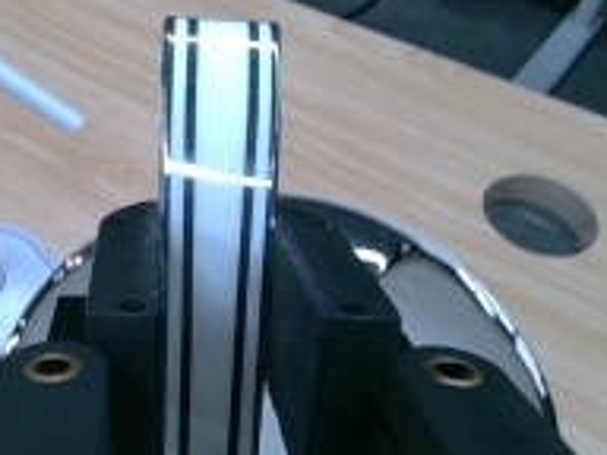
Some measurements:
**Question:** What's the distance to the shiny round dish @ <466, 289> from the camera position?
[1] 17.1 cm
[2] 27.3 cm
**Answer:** 1

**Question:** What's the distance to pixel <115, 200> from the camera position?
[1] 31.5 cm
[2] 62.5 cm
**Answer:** 1

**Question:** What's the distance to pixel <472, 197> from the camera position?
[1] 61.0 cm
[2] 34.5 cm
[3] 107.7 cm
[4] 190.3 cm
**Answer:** 2

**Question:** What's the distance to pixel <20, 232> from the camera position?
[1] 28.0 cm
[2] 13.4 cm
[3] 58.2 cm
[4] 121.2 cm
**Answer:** 1

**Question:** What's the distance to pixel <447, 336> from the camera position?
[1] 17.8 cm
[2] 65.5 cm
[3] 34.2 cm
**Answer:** 1

